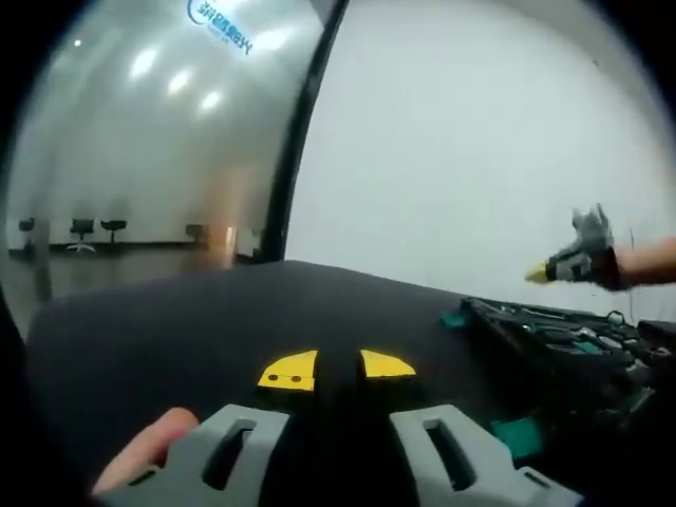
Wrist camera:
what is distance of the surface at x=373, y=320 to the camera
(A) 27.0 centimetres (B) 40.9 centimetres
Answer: (A)
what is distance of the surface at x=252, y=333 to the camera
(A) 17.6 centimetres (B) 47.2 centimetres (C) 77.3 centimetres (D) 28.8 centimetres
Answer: (A)
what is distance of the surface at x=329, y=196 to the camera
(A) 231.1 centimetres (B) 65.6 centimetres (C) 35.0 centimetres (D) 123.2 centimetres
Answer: (B)
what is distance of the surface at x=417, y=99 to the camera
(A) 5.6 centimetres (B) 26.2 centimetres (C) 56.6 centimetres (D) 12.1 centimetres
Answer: (C)
